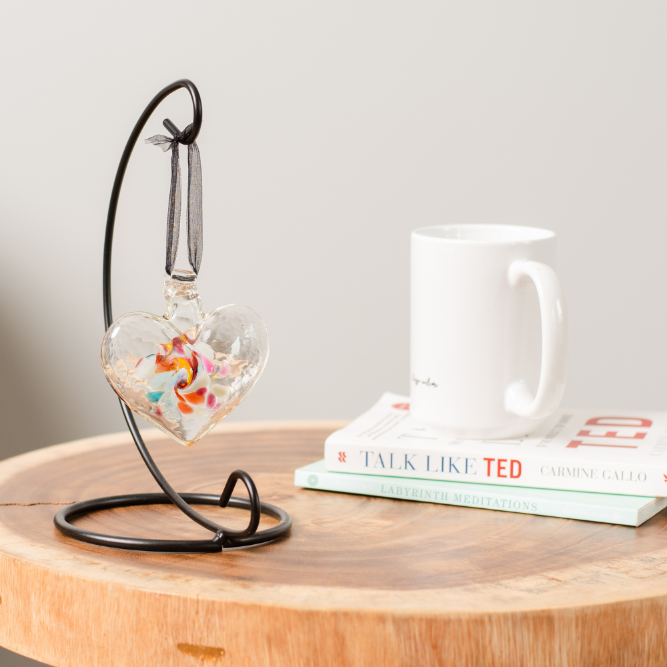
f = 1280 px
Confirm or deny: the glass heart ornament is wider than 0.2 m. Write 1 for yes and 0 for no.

0

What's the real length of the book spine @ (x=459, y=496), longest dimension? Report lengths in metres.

roughly 0.197 m

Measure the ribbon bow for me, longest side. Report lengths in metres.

roughly 0.072 m

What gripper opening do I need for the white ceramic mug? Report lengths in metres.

roughly 0.093 m

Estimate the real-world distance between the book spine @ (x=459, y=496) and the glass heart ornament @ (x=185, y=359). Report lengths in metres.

roughly 0.184 m

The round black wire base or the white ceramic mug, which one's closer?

the round black wire base

